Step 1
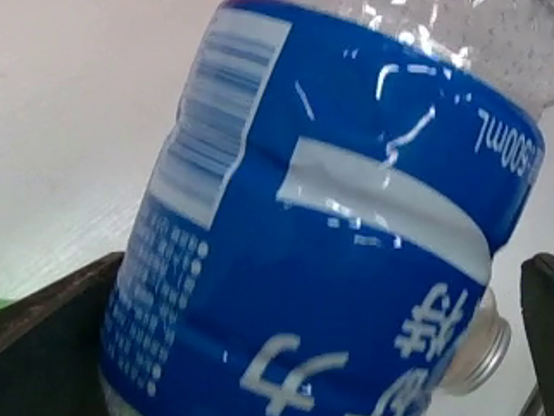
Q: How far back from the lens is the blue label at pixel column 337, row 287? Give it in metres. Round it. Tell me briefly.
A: That's 0.10 m.
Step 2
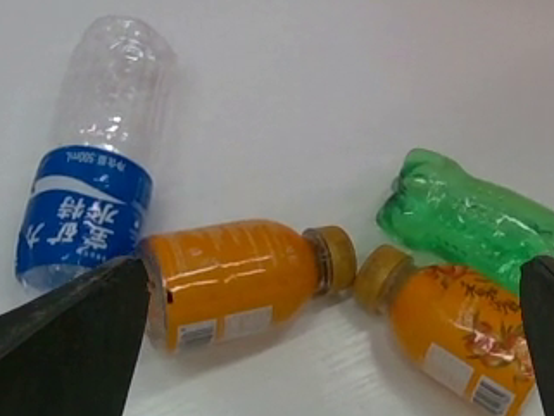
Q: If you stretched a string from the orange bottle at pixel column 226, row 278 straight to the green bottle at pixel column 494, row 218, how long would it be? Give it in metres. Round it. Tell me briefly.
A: 0.16 m or so.
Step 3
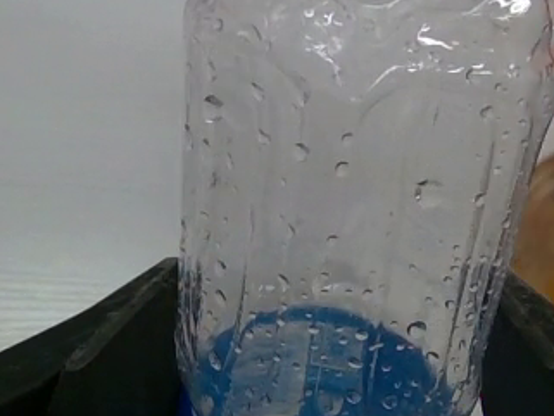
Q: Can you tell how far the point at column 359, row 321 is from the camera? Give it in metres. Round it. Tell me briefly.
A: 0.13 m.
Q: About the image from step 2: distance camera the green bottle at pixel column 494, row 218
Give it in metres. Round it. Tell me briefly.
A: 0.39 m or so.
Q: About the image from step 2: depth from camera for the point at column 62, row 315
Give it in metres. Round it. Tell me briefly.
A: 0.11 m, roughly.
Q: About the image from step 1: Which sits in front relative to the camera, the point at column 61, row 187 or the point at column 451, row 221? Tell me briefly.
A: The nearer one is the point at column 451, row 221.
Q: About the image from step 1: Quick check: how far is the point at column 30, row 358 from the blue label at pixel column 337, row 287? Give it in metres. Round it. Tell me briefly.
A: 0.05 m or so.
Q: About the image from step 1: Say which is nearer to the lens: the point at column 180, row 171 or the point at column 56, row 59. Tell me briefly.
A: The point at column 180, row 171, I think.
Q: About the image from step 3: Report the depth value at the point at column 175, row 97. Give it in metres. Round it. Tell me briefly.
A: I'd estimate 0.41 m.
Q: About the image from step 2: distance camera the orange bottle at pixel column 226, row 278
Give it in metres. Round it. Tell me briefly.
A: 0.35 m from the camera.
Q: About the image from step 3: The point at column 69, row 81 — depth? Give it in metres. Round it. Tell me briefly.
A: Close to 0.40 m.
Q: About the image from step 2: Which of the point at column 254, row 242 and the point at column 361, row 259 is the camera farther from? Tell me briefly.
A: The more distant is the point at column 361, row 259.
